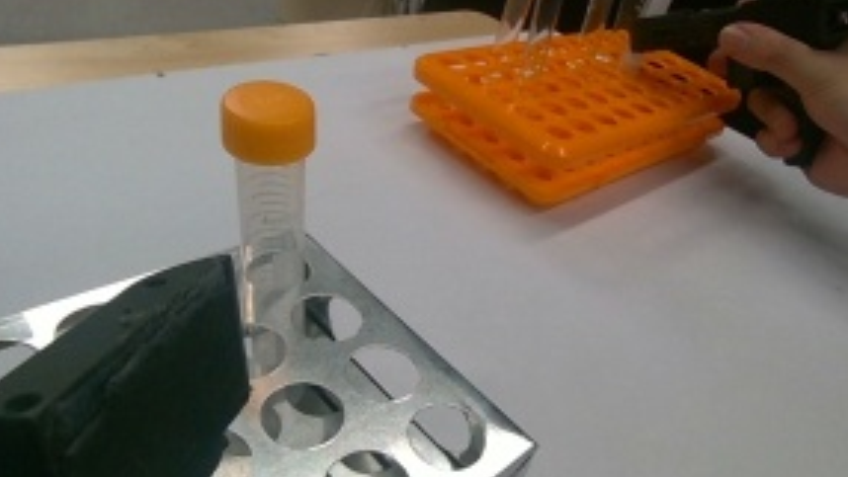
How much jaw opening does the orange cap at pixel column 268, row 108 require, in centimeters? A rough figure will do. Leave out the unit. 2
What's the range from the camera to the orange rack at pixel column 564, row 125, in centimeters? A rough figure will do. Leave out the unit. 37
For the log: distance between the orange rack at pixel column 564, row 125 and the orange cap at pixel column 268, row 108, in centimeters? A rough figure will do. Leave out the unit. 25
